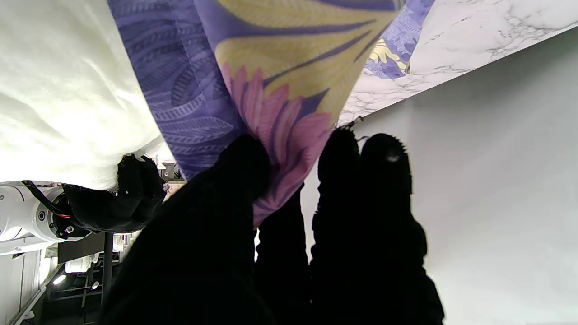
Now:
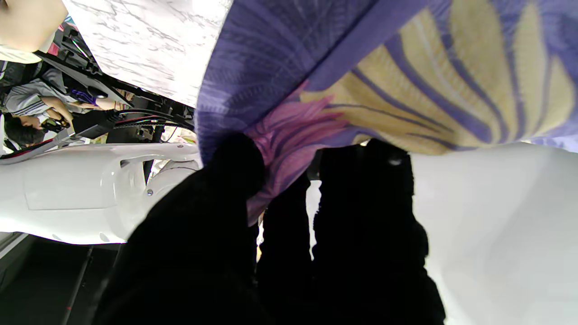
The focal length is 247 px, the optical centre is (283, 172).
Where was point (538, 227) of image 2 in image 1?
[419, 170]
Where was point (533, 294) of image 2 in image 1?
[430, 222]
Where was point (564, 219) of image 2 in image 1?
[432, 158]
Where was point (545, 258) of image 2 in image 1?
[429, 191]
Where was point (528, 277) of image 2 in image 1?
[423, 210]
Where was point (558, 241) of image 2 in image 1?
[433, 176]
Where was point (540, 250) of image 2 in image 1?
[425, 186]
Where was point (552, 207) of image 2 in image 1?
[423, 152]
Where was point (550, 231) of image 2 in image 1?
[427, 170]
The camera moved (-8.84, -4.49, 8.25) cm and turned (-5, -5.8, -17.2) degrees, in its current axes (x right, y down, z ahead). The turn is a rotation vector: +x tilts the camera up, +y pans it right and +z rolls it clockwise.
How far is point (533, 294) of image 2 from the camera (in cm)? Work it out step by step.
In image 1: (430, 222)
Lens distortion: too large to triangulate
Estimated depth: about 36.4 cm
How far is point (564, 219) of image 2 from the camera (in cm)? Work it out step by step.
In image 1: (432, 158)
Lens distortion: too large to triangulate
Estimated depth: about 36.7 cm
